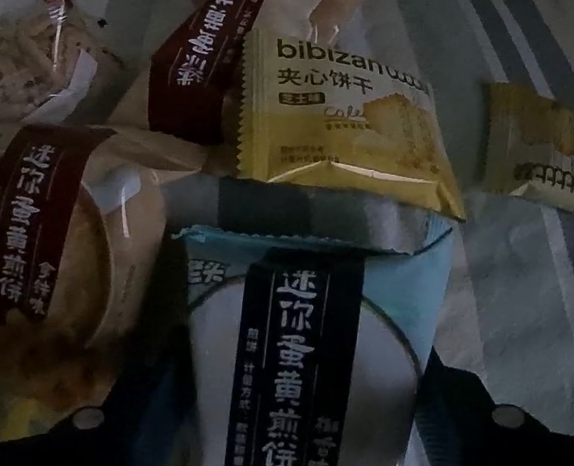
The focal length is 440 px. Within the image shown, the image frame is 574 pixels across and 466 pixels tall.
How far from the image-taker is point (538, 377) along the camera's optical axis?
11.3 centimetres

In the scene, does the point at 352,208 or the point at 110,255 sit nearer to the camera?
the point at 110,255

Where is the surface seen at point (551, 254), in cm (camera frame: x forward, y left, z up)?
(12.8, -8.9, -0.8)

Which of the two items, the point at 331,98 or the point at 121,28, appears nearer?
the point at 331,98

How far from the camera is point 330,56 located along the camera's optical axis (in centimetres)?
12.8

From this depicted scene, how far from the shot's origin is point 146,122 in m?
0.132

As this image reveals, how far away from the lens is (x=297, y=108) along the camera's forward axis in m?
0.116

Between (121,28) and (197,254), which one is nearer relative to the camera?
(197,254)

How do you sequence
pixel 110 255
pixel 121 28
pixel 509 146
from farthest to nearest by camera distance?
pixel 121 28, pixel 509 146, pixel 110 255

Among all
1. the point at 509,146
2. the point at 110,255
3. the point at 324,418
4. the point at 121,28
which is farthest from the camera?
the point at 121,28

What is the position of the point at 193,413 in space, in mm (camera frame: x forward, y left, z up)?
(94, 22, -42)

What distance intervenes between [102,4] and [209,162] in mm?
165

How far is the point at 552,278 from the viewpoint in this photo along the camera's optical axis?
0.409ft

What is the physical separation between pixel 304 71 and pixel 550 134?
9.1cm

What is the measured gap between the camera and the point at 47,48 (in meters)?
0.116

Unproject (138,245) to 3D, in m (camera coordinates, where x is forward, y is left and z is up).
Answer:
(0.113, 0.040, -0.003)

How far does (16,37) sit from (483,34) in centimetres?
19.0

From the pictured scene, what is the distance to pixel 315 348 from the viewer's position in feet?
0.307

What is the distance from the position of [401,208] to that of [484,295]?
0.040m

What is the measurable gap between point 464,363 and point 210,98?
110 millimetres

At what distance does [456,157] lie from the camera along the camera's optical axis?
0.146 metres

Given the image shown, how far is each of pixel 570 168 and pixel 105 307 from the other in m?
0.155

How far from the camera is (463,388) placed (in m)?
0.083
